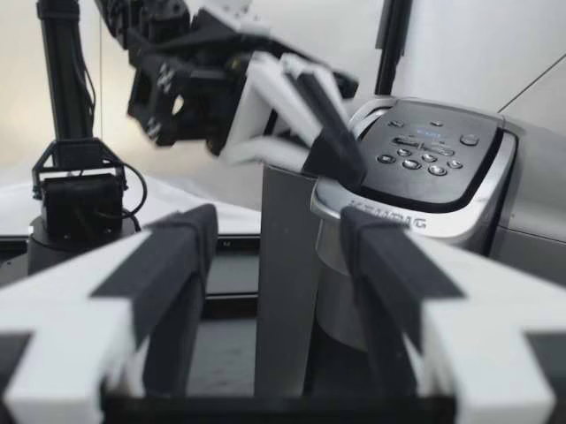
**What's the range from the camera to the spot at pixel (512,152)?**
39.5 centimetres

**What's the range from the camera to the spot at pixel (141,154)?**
106.8 centimetres

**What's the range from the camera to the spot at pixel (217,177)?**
105.1 centimetres

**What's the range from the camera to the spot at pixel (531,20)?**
74.6 centimetres

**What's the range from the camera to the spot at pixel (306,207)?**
42.5 centimetres

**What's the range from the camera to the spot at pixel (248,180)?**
104.6 centimetres

